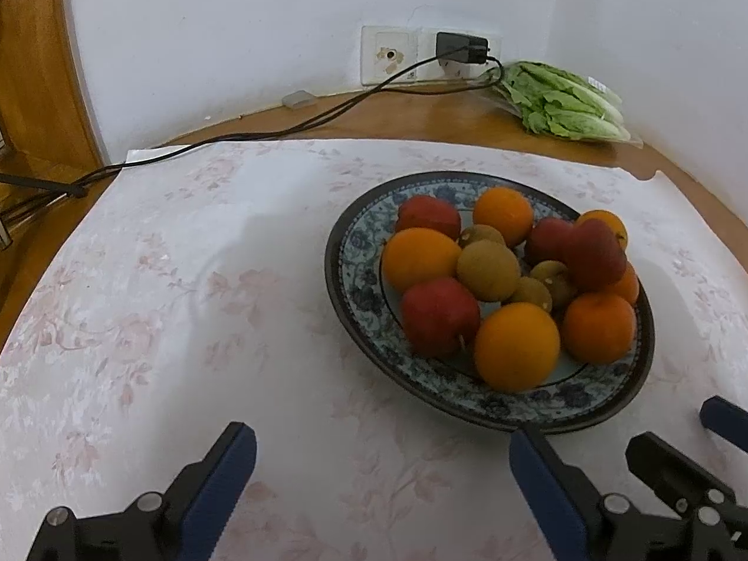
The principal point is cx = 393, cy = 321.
<question>Hey, could you tell me where the red apple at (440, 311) sits relative to the gripper camera? Give me x, y, z in millimetres, with the axes defined as x right, y down, z forward.</question>
<answer>22, -7, 132</answer>
